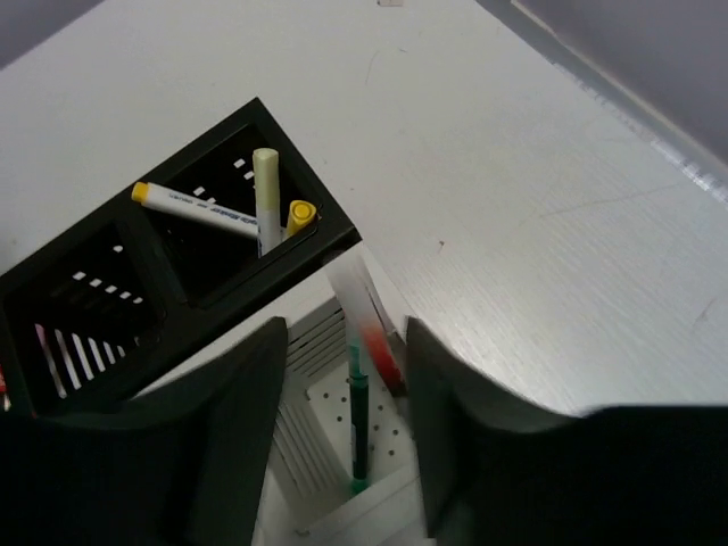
Prompt: in the picture how much farther away the spot at pixel (479, 97) is than the spot at pixel (329, 240)
Answer in inches. Roughly is fine. Digits only.
Response: 6

Prompt: in the picture how much farther away the spot at pixel (197, 108) is than the spot at pixel (644, 163)
Answer in inches. Roughly is fine. Digits only.
Response: 4

Prompt: in the picture how much farther away the spot at pixel (178, 324) is than the spot at pixel (524, 423)
Answer in inches. Roughly is fine. Digits only.
Response: 6

Prompt: I'm wondering how far the spot at pixel (644, 163) is from the spot at pixel (178, 324). Answer in inches. Roughly is fine. Digits only.
Response: 13

Prompt: How far into the scene is the spot at pixel (231, 457), counting from the camera, in inches? Roughly is fine. Digits only.
Response: 3

